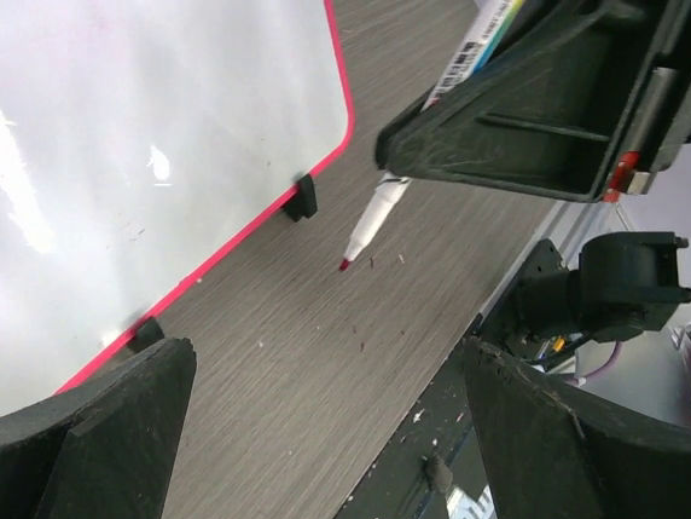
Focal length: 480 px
Question: Lateral shift needed to align the end effector with the marker at pixel <492, 23> (millimeters)?
Answer: right by 56 mm

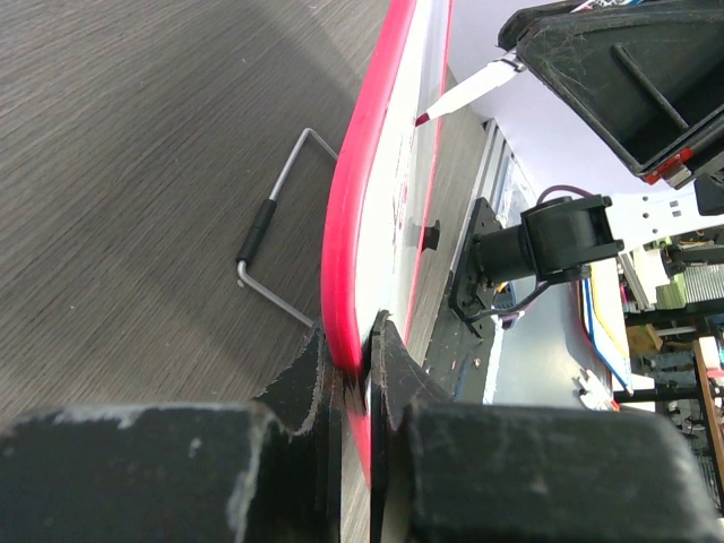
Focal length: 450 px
Question: Lateral shift needed to align the end effector with the marker at pixel <503, 68> (millimeters)?
Answer: right by 59 mm

